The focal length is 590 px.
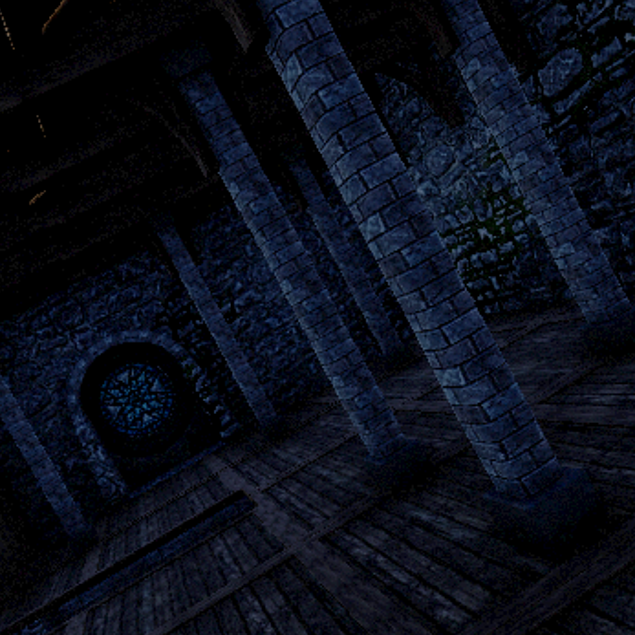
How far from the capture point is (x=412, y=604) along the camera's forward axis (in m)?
4.40

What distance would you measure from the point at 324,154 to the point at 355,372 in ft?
9.43

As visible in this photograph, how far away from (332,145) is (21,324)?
1203cm

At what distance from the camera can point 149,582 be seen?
24.4ft

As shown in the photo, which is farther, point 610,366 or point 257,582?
point 610,366

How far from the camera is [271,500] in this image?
8.48 meters

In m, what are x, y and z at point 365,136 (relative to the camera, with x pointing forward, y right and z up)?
(4.30, 0.28, 1.23)

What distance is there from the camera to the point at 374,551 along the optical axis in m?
5.48

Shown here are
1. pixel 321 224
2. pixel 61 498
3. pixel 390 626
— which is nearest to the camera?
pixel 390 626

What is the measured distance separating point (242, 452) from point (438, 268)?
31.1 feet

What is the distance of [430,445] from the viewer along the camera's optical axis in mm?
7622

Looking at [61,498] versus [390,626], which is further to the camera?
[61,498]

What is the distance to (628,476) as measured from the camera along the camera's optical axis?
4.87 metres

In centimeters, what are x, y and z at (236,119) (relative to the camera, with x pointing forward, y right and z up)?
(673, -95, 218)

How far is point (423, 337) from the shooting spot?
452cm

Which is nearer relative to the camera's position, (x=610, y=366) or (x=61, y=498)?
(x=610, y=366)

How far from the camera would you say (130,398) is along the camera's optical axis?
603 inches

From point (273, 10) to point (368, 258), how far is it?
12598 millimetres

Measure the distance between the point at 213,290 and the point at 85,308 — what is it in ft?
10.9

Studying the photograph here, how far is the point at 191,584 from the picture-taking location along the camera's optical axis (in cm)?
670

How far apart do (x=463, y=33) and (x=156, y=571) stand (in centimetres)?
790

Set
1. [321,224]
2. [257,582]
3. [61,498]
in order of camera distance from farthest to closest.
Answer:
[321,224], [61,498], [257,582]

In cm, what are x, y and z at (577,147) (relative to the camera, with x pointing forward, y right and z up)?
(1031, 392, 258)
